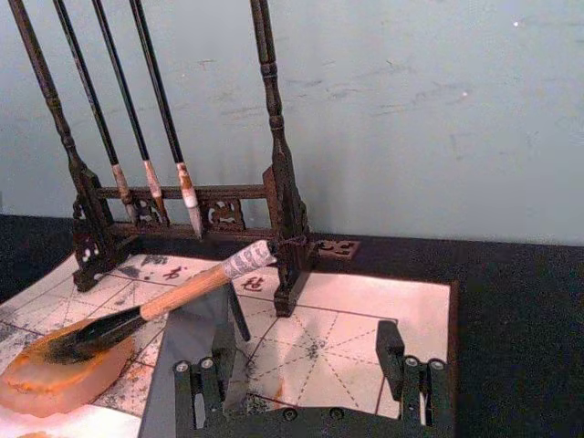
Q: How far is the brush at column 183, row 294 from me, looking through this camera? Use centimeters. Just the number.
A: 23
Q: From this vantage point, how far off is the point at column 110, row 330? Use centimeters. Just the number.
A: 26
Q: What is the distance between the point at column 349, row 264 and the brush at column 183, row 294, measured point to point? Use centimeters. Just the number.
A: 20
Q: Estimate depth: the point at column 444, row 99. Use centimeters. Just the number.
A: 34
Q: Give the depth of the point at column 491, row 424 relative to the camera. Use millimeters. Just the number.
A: 211
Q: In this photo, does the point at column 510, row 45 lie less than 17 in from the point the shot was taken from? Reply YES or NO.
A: YES.
